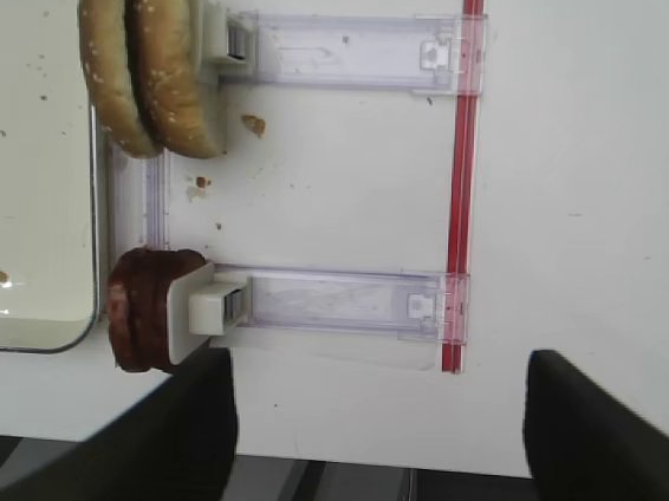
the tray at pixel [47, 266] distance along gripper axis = 195 mm
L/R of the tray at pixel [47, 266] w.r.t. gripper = left
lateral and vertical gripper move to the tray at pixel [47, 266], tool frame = left: 183 mm / down: 60 mm
